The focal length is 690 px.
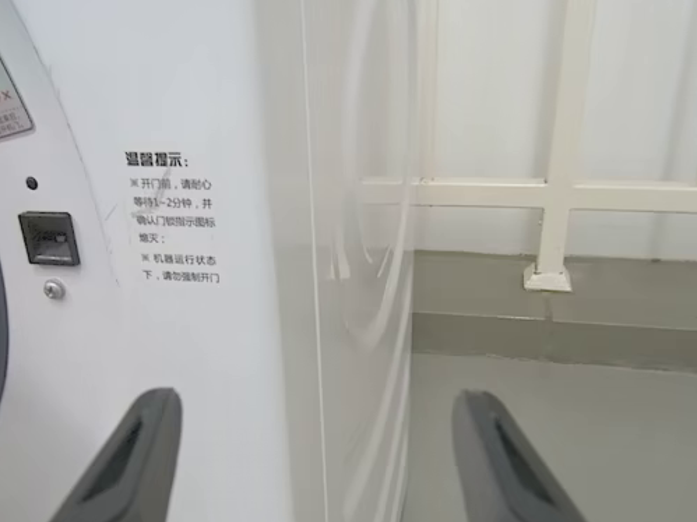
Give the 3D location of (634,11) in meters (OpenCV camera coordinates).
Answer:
(0.422, -0.366, 1.107)

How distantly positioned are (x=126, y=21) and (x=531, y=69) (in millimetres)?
1015

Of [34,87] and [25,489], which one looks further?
[25,489]

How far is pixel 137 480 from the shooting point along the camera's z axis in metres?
0.082

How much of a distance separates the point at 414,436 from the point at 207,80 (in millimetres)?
750

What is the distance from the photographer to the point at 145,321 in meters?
0.250

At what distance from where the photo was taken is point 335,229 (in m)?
0.319

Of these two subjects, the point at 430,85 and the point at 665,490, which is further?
the point at 430,85

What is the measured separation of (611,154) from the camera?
117.5cm

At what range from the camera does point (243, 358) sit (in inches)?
9.74

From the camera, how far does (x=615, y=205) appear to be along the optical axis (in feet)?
3.738

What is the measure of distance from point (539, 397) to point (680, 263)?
0.436m

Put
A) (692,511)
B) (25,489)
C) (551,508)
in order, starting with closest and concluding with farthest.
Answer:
(551,508) → (25,489) → (692,511)

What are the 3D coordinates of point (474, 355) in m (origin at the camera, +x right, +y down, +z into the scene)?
(0.198, 0.155, 1.108)

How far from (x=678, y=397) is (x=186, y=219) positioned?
0.953m

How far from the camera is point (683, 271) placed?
4.005 ft

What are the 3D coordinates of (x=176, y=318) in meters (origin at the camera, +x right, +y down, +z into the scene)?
(-0.064, 0.022, 0.247)

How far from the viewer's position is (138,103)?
0.726 ft

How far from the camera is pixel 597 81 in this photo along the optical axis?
114.4 cm

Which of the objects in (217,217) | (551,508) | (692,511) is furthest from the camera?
(692,511)

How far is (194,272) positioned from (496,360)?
0.917m

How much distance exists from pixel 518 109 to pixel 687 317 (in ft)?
1.367

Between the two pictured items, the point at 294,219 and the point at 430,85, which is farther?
the point at 430,85
